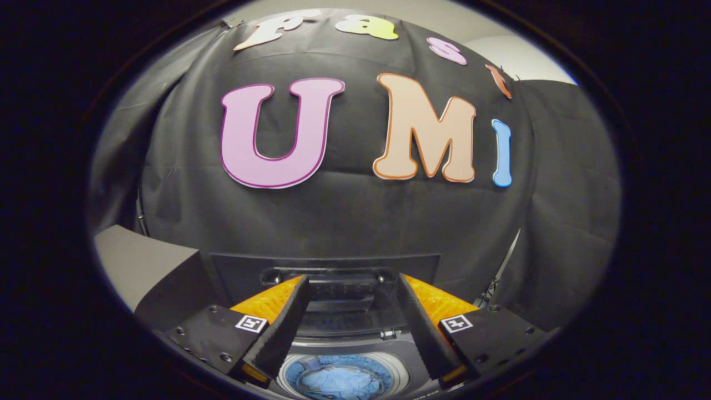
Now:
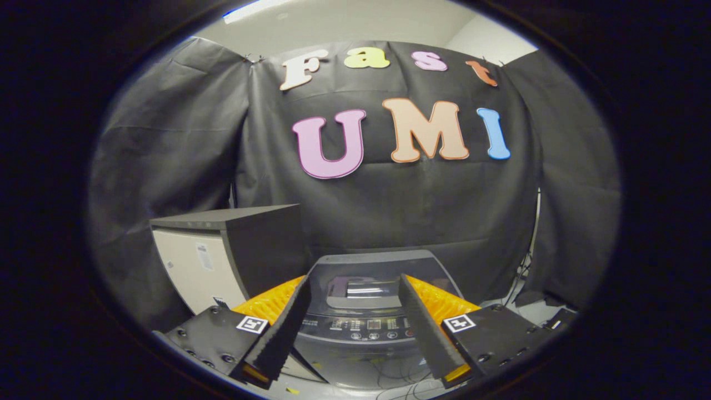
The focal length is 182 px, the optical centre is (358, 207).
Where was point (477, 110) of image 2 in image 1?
[492, 120]
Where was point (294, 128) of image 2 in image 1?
[225, 98]
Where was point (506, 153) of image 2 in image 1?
[509, 180]
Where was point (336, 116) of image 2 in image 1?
[294, 85]
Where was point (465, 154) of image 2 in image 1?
[470, 177]
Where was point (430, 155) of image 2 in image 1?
[429, 173]
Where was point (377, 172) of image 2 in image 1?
[343, 188]
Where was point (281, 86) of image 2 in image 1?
[236, 46]
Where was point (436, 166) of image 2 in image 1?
[432, 189]
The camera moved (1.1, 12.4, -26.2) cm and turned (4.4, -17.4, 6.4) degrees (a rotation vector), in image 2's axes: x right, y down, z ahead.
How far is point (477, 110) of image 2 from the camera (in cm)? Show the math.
In image 1: (492, 120)
Lens distortion: too large to triangulate
Depth ≈ 57.8 cm
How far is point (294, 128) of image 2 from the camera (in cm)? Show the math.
In image 1: (225, 98)
Lens distortion: too large to triangulate
Depth ≈ 64.6 cm
